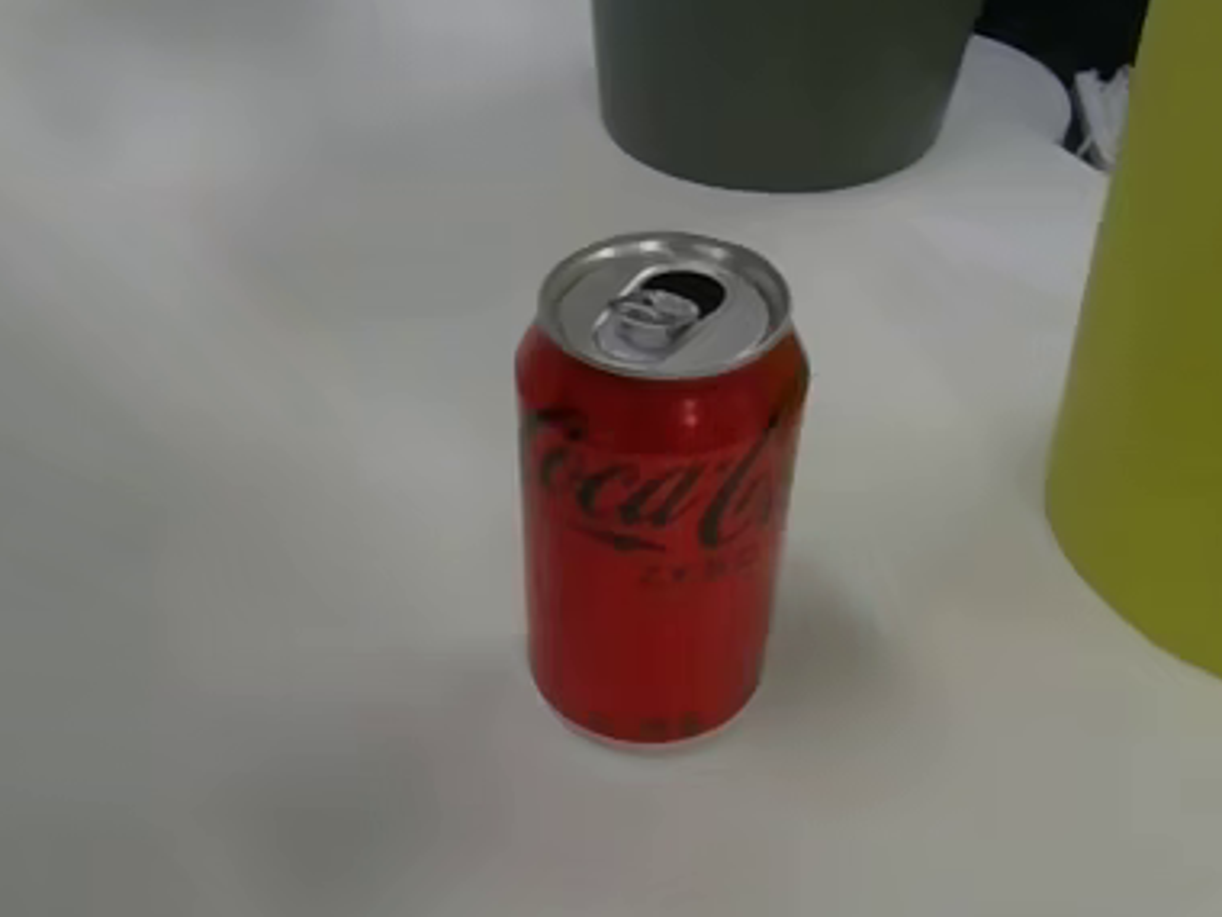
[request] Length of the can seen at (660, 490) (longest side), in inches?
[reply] around 5.1 in
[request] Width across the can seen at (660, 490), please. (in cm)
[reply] around 6.1 cm
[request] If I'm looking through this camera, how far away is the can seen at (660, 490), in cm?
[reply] around 27.1 cm
